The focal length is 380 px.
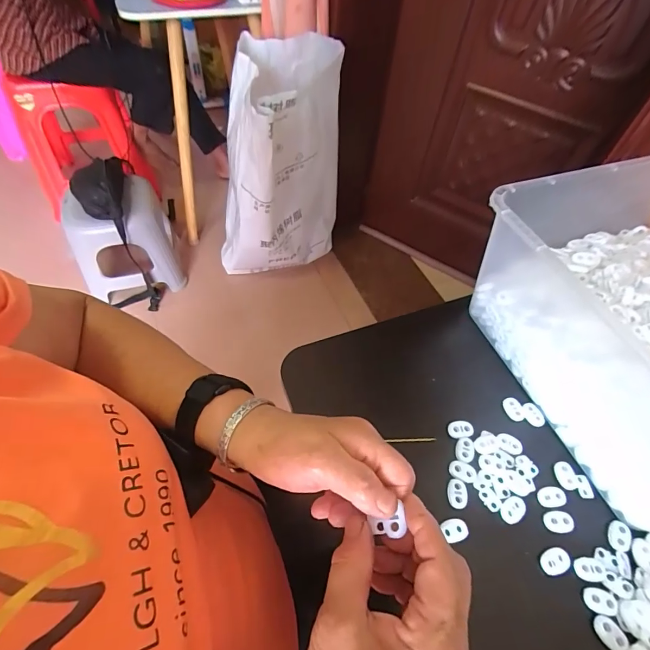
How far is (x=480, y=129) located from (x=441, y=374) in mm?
1009

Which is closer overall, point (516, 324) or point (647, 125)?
point (516, 324)

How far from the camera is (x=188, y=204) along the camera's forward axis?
4.680 feet

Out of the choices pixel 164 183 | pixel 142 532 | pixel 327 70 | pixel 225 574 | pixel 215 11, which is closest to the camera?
pixel 142 532

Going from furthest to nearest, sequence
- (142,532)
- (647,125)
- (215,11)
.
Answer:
(215,11) → (647,125) → (142,532)

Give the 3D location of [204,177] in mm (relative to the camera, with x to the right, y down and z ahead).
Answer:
(-544, -666, 1722)

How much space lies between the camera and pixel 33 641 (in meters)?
0.145

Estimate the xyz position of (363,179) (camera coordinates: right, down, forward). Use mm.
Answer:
(170, -638, 1674)

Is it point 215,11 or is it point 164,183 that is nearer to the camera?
point 215,11

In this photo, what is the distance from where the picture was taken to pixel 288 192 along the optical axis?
1192 mm

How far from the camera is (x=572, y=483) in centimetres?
32.4

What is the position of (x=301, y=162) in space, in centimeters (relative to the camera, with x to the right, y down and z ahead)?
(-7.0, -48.5, 114.1)

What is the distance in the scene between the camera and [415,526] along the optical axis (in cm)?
22.1

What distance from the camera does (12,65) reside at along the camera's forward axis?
3.685 feet

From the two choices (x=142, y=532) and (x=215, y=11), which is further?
(x=215, y=11)

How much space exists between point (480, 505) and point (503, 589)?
0.188 ft

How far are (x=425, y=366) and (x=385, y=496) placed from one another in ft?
0.578

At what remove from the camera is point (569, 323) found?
0.335 metres

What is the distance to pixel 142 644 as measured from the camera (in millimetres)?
174

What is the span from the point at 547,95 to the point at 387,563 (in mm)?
1165

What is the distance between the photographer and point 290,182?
1.168 meters

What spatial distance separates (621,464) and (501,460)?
0.311ft

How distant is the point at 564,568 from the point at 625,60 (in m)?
1.084
